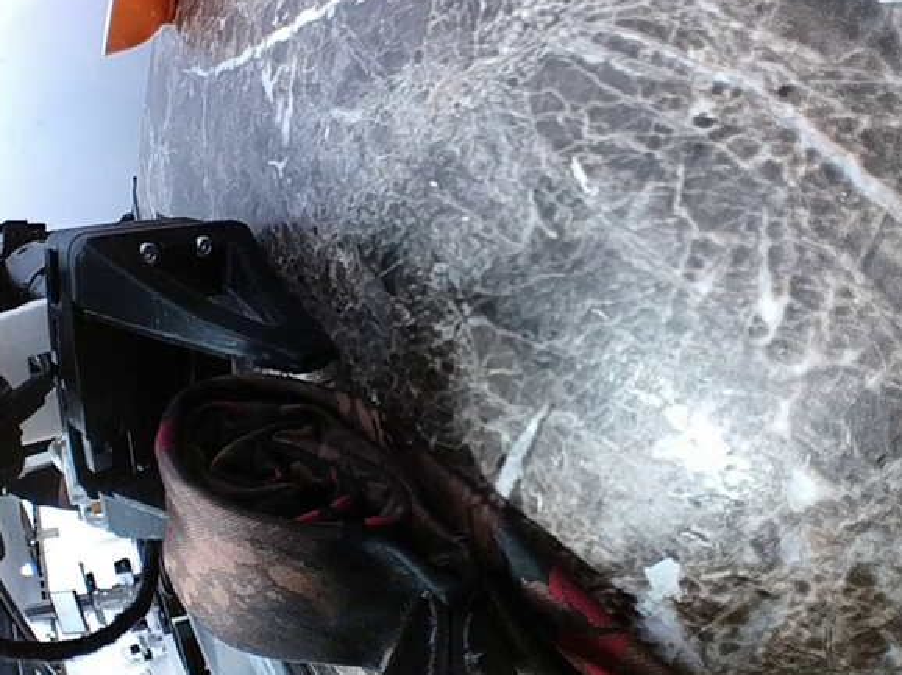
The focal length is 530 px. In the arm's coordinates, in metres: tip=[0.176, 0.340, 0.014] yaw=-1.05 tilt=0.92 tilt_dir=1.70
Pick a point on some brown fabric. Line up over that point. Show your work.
Brown fabric: at (317, 521)
Going straight down, the gripper lands at: (479, 599)
Gap right in the picture ≈ -0.012 m
Gap up in the picture ≈ 0.021 m
Picture right, in the arm's axes = (cos(yaw), sin(yaw)) = (cos(-1.05), sin(-1.05)) = (0.498, -0.867)
Picture up, in the arm's axes = (-sin(yaw), cos(yaw)) = (0.867, 0.498)
Move = gap right * picture right + gap up * picture up = -0.012 * (0.498, -0.867) + 0.021 * (0.867, 0.498) = (0.012, 0.021) m
New position = tip + move = (0.176, 0.340) + (0.012, 0.021) = (0.188, 0.361) m
Length of the move = sqrt(0.012^2 + 0.021^2) = 0.024 m
Lined up before moving (within 0.02 m)? 0.024 >= 0.02, so no
